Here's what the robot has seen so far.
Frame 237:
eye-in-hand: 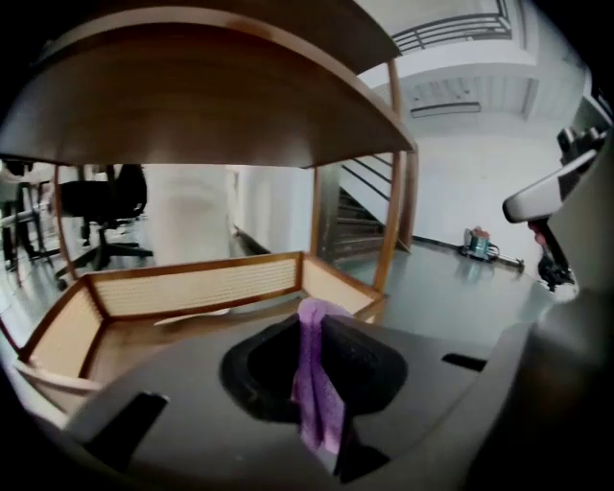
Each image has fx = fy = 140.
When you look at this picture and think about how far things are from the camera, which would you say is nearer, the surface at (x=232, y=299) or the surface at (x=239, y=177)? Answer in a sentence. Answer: Between the surface at (x=232, y=299) and the surface at (x=239, y=177), the one that comes first in depth is the surface at (x=232, y=299).
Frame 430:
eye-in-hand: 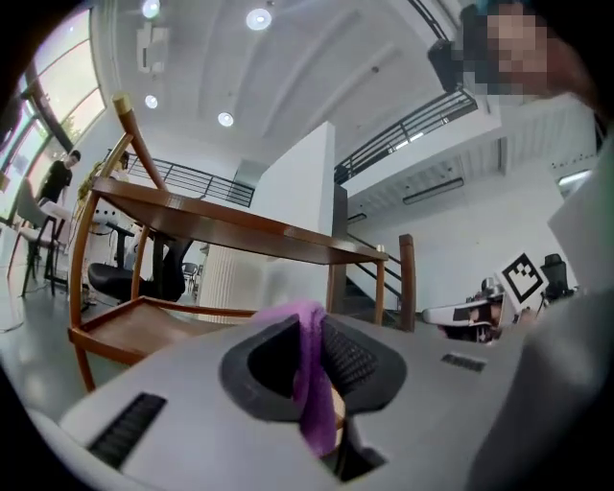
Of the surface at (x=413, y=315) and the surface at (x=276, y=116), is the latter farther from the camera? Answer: yes
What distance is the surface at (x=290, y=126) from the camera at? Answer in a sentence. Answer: Looking through the camera, the surface at (x=290, y=126) is about 4.285 m away.
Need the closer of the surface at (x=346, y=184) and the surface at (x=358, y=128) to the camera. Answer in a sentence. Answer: The surface at (x=346, y=184) and the surface at (x=358, y=128) differ in depth, and the closer of them is the surface at (x=346, y=184).
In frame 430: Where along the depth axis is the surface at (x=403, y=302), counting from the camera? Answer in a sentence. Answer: Measured from the camera, the surface at (x=403, y=302) is 1.463 m away.
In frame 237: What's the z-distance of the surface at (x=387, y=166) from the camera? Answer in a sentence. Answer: The surface at (x=387, y=166) sits 2.446 m from the camera.
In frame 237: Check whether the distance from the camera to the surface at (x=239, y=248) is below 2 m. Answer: yes
